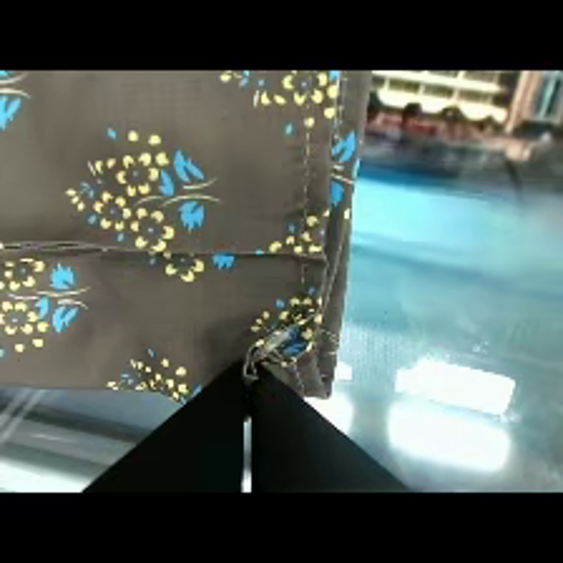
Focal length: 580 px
Input: How much distance separates the camera from the spot at pixel (431, 277)? I need it in cm. Leave out the unit.
Output: 16
